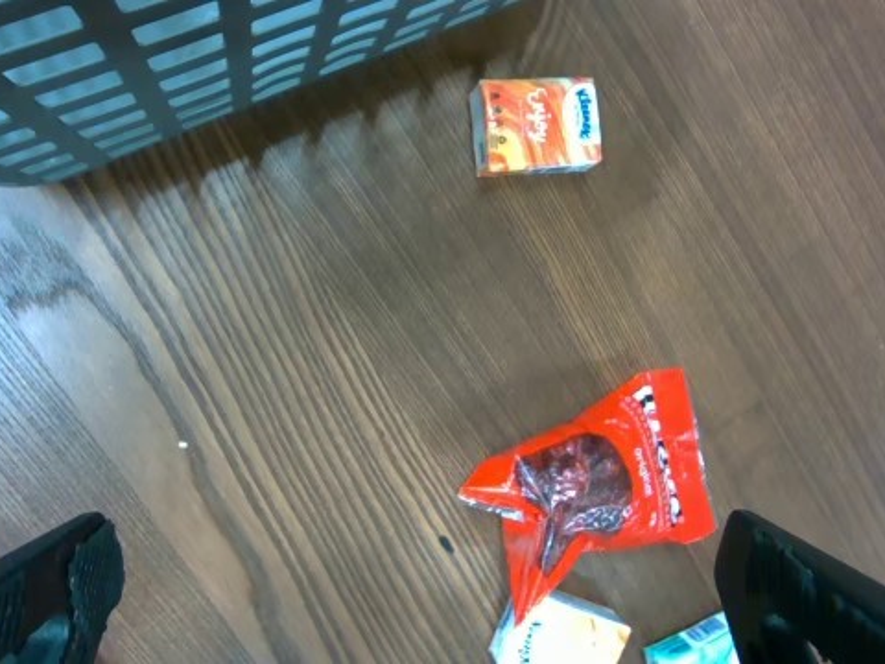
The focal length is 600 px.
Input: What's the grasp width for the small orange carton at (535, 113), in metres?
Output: Close to 0.053 metres.
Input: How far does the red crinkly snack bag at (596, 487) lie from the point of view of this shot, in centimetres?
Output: That's 34.3 centimetres.
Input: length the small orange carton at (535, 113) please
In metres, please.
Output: Somewhere around 0.077 metres.
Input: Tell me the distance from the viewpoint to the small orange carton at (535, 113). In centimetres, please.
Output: About 35.0 centimetres.
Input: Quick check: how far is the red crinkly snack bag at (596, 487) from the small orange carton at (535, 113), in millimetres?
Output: Roughly 220 millimetres.
